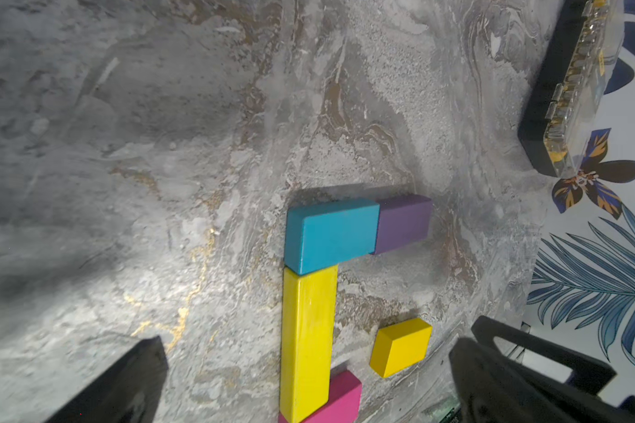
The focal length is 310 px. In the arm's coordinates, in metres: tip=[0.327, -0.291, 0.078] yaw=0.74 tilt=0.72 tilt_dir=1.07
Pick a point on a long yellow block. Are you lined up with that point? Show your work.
Long yellow block: at (307, 341)
Going straight down, the gripper lands at: (220, 272)
Error right in the picture ≈ 0.040 m
Error up in the picture ≈ -0.049 m
Picture right, in the arm's axes = (cos(yaw), sin(yaw)) = (cos(0.74), sin(0.74)) = (0.738, 0.674)
Picture up, in the arm's axes = (-sin(yaw), cos(yaw)) = (-0.674, 0.738)
Move = error right * picture right + error up * picture up = 0.040 * (0.738, 0.674) + (-0.049) * (-0.674, 0.738) = (0.063, -0.009) m
Target = tip + move = (0.327, -0.291) + (0.063, -0.009) = (0.390, -0.300) m
Length of the move = sqrt(0.063^2 + (-0.009)^2) = 0.064 m
Lined up (within 0.02 m)? 0.064 >= 0.02, so no
